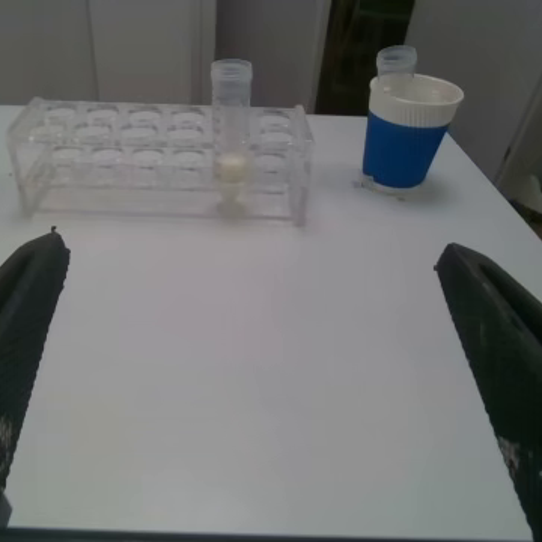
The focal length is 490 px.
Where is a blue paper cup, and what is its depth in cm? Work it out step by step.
Location: (411, 119)
Edges: (407, 189), (418, 75)
Apparent size = sqrt((418 - 407)**2 + (189 - 75)**2) = 115 px
Actual size ~ 9.9 cm
Depth = focal length * actual size / apparent size = 490 * 9.9 / 115 = 42.2 cm
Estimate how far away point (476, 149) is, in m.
1.538
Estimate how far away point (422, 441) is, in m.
0.260
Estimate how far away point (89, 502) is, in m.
0.232
